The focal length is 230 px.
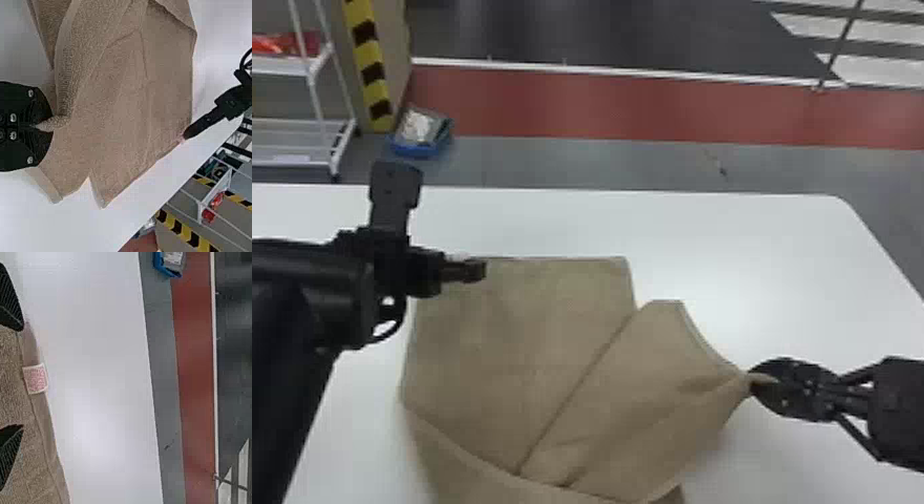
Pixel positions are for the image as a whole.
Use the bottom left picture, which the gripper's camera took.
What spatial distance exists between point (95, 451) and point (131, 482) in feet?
0.354

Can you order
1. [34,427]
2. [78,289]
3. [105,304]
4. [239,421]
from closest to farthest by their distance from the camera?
[34,427]
[78,289]
[105,304]
[239,421]

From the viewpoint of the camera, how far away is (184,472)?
2504 mm

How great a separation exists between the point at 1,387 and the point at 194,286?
7.671ft

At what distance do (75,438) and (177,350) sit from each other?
1908 mm

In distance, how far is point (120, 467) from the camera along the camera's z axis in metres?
0.336

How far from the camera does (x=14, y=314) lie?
0.149 meters

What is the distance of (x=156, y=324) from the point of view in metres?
1.787

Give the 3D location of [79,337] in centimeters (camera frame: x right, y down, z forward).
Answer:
(-5.4, -4.6, 25.8)

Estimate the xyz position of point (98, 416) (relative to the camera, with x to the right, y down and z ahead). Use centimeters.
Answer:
(-3.6, 5.0, 29.3)

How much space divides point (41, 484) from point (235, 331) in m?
3.469

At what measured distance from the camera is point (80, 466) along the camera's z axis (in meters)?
0.278

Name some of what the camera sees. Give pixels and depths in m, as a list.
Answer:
- small white fabric tag [35, 378]: 0.211 m

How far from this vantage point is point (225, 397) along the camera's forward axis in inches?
123.97

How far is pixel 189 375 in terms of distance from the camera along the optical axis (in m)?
2.304

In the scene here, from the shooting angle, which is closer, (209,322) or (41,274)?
(41,274)

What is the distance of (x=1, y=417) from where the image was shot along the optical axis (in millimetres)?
198

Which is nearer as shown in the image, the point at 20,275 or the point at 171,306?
the point at 20,275
